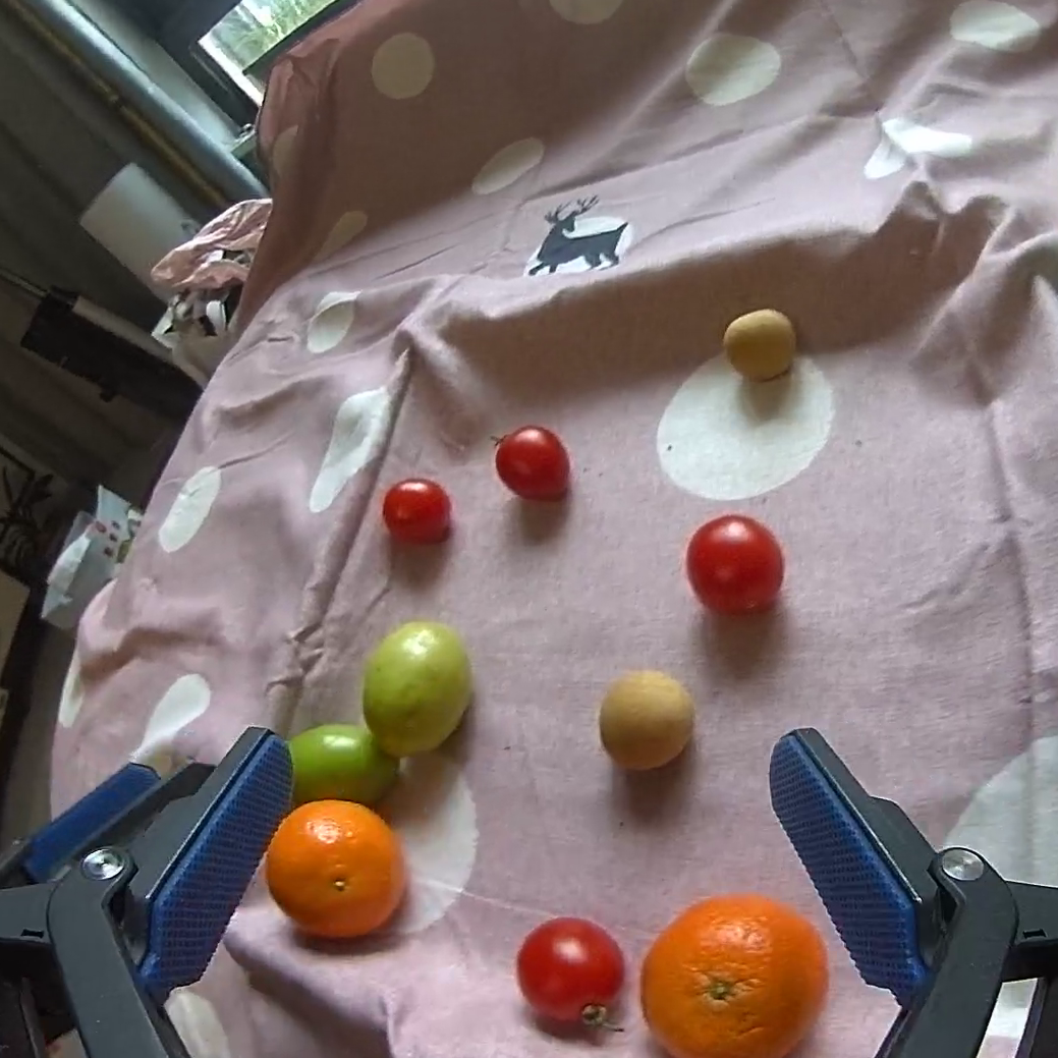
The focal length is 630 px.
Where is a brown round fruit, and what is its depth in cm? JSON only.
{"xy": [646, 716], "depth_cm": 15.7}
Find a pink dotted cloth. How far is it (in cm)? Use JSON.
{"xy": [854, 100], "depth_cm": 25.9}
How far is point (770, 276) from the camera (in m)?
0.210
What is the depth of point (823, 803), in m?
0.087
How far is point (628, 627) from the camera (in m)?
0.198
